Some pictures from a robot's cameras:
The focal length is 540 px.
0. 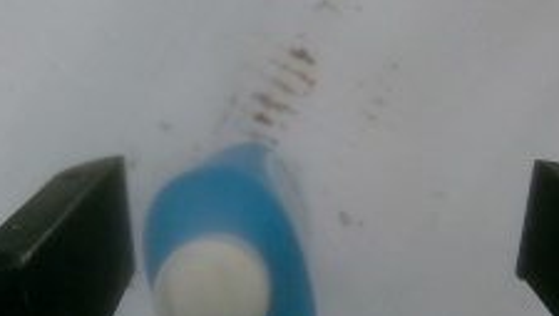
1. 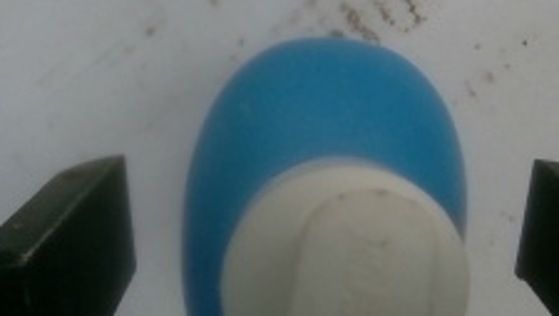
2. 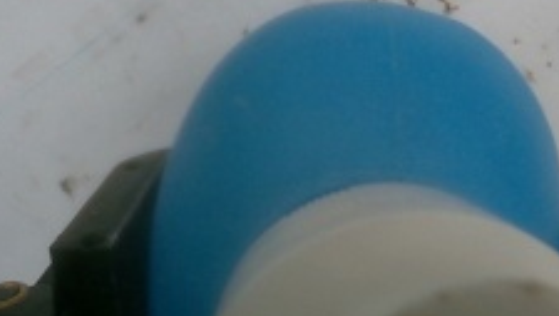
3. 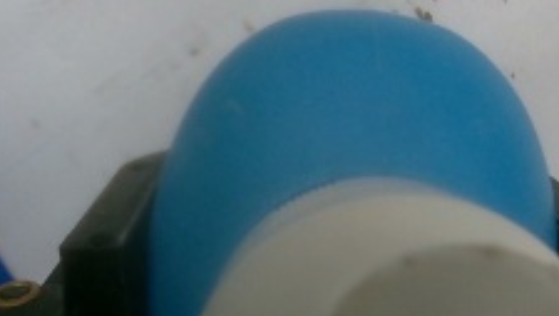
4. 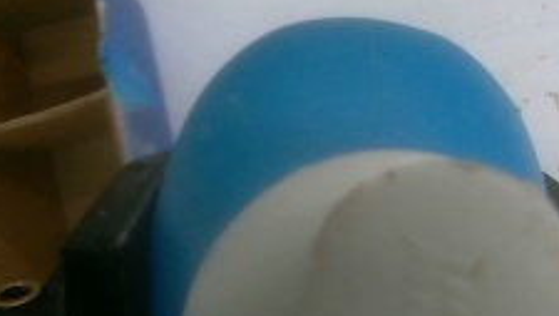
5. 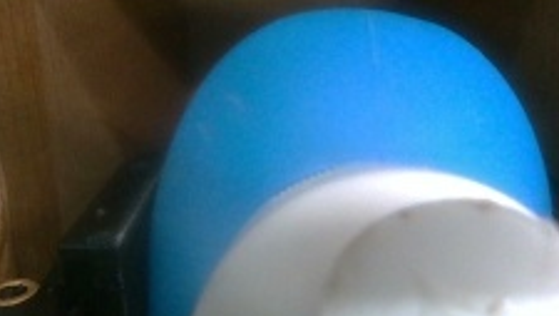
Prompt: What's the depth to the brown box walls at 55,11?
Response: 10 cm

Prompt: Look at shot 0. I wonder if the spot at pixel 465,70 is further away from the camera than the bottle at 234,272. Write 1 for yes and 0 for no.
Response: 1

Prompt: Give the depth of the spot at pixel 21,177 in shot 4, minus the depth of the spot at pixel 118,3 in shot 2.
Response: 13 cm

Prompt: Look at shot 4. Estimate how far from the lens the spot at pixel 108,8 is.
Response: 28 cm

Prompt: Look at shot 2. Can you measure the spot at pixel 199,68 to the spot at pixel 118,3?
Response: 4 cm

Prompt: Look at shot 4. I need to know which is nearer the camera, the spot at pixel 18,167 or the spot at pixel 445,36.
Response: the spot at pixel 18,167

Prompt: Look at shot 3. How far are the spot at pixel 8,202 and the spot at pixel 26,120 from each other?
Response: 5 cm

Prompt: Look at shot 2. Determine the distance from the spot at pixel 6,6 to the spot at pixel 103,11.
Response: 4 cm

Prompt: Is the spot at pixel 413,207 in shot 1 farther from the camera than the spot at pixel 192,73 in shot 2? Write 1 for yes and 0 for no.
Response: 0

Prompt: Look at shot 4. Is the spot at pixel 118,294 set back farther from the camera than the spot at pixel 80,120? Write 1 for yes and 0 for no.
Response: 0

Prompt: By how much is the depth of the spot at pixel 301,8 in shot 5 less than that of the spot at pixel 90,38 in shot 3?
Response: 7 cm

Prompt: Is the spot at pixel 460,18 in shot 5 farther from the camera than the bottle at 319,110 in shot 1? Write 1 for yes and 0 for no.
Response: 1

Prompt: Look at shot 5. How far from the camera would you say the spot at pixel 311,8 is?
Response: 22 cm

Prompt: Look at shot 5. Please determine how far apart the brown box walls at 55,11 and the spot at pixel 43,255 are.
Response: 5 cm

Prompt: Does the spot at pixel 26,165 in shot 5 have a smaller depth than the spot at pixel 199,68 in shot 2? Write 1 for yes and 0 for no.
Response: 1

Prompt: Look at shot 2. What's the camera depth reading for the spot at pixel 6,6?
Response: 22 cm

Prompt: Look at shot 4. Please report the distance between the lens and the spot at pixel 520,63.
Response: 42 cm

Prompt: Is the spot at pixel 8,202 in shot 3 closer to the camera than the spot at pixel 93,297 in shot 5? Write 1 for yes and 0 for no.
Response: 0

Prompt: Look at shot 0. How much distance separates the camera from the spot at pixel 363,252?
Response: 34 cm

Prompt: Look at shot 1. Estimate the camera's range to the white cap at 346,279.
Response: 6 cm

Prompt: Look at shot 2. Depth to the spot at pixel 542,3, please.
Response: 22 cm

